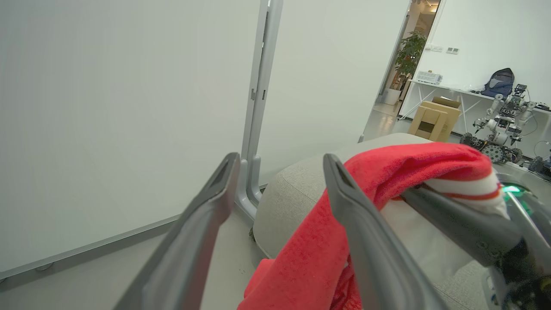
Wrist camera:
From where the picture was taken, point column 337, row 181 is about 88 mm away.
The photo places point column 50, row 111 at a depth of 384 mm.
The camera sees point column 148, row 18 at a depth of 433 mm.
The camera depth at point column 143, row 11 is 422 mm.
